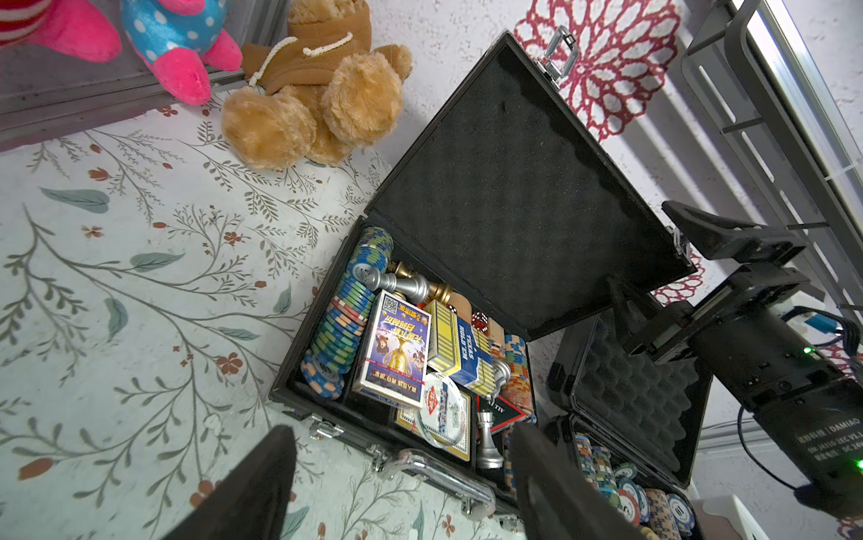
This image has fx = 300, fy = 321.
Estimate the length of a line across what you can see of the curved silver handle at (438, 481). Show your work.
True size ≈ 10.4 cm
Edge pixels: (378, 452), (495, 509)
Size in the image = √((495 − 378)² + (509 − 452)²) = 130 px
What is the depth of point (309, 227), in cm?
31.7
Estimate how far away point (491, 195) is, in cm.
30.9
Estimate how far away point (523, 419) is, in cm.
31.7
